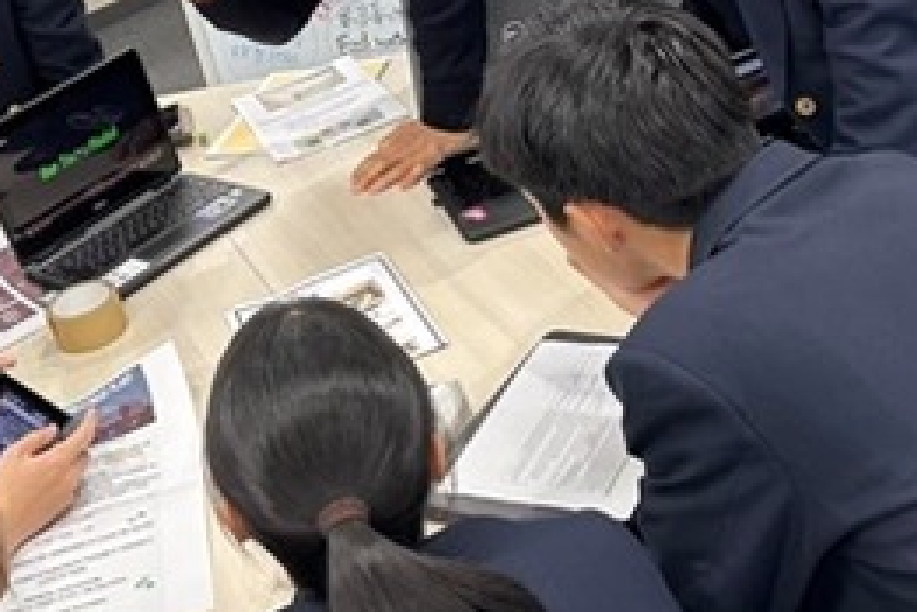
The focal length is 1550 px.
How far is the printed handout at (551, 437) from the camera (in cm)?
143.8
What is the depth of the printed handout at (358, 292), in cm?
173.8
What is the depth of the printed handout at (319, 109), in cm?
219.9
